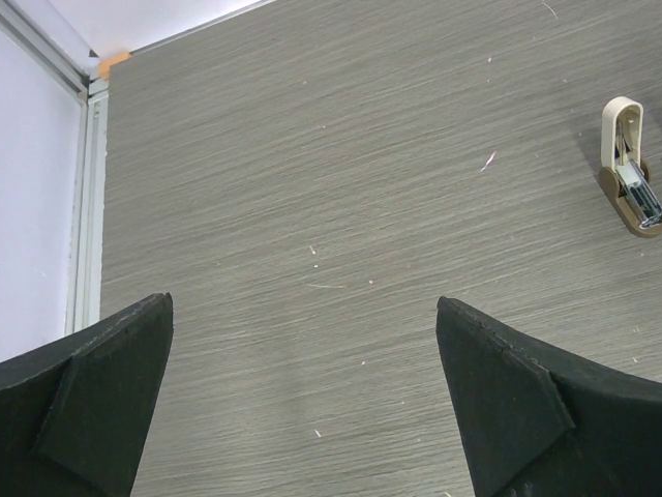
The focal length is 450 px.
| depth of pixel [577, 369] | 0.087 m |
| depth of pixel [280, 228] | 0.453 m |
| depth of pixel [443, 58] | 0.482 m |
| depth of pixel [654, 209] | 0.357 m |
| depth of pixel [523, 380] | 0.091 m |
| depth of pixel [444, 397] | 0.358 m |
